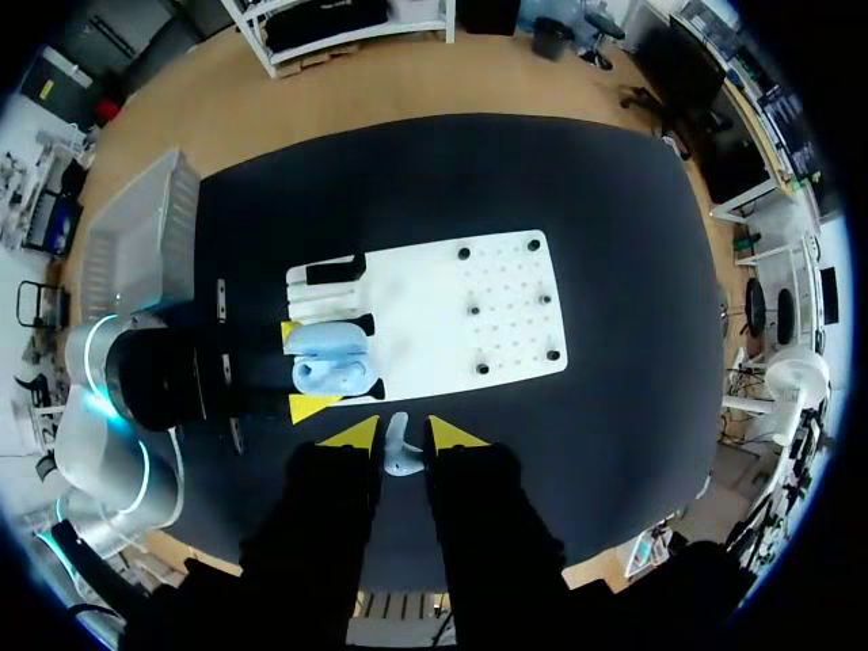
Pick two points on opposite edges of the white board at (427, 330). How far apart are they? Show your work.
Physical size ~ 15.7 cm
Opposite edges: (414, 245), (438, 394)
Size in pixels = sqrt((438 - 414)**2 + (394 - 245)**2) = 151 px
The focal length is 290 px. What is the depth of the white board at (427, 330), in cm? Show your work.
Distance = focal length * physical size / size in pixels = 290 * 15.7 / 151 = 30.2 cm
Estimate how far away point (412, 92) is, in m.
1.127
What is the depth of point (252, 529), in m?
0.286
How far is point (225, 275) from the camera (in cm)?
31.4
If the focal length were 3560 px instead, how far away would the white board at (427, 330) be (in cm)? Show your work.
Distance = focal length * physical size / size in pixels = 3560 * 15.7 / 151 = 370.1 cm
